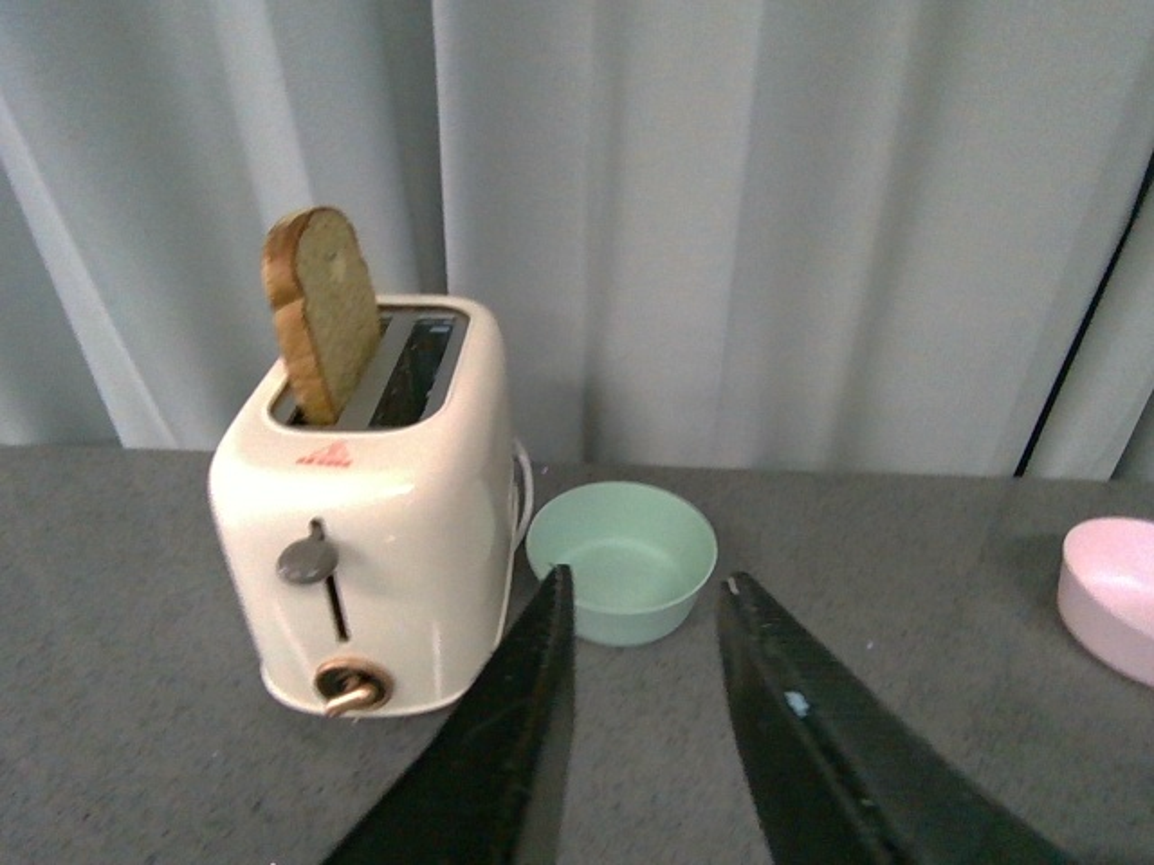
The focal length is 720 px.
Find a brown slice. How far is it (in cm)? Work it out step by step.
Pixel: (314, 271)
Edge pixels: (299, 211), (347, 400)
Apparent size = √((347 − 299)² + (400 − 211)²) = 195 px
Physical size ≈ 9.8 cm
Depth = focal length × physical size ÷ apparent size = 720 × 9.8 ÷ 195 = 36.2 cm
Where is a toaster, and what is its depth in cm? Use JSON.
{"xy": [366, 527], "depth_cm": 31.2}
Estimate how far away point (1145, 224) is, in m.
0.503
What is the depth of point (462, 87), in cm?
42.7
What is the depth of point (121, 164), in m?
0.483
